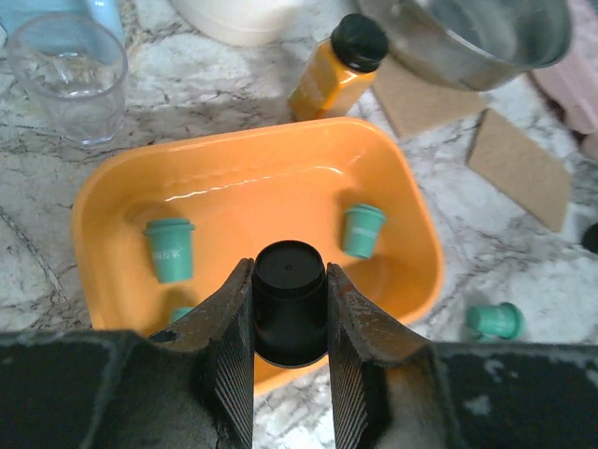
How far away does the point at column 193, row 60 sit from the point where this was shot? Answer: 33.2 cm or so.
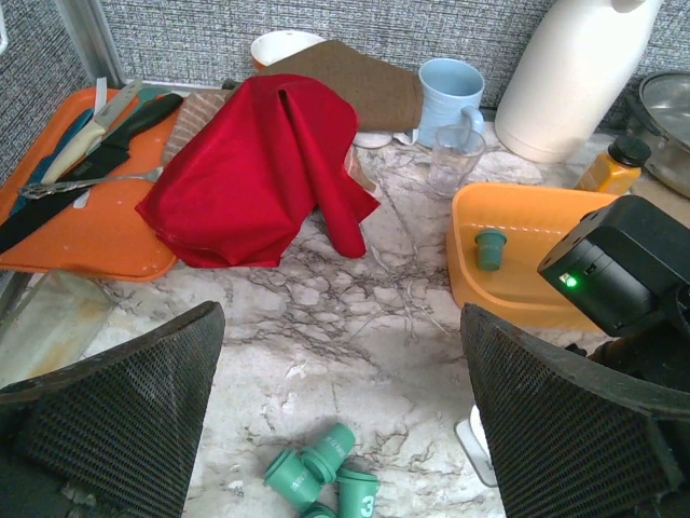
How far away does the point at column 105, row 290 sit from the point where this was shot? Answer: 43.5 cm or so.
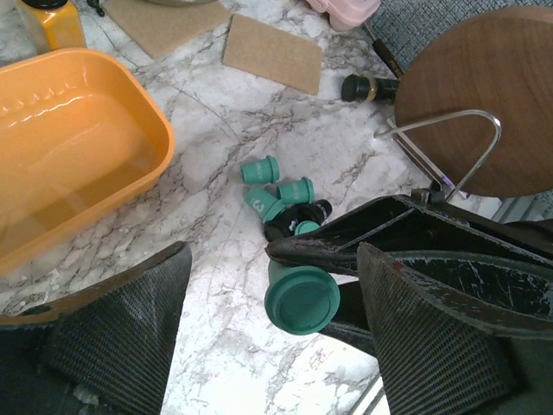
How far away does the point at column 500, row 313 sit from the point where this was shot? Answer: 7.5 cm or so.
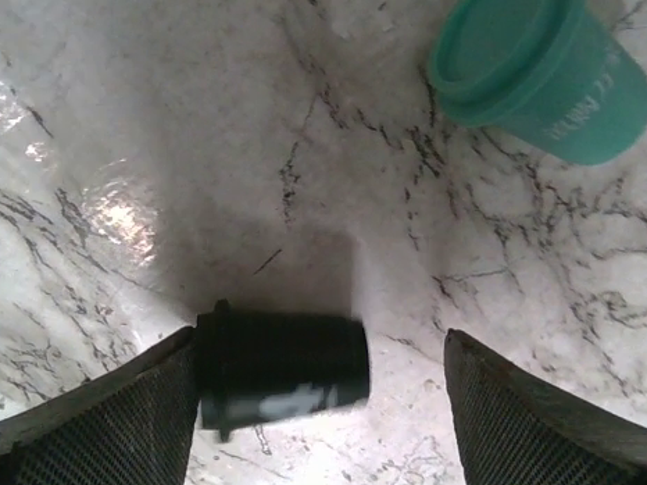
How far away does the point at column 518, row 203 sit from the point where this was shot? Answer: 15.0 cm or so.
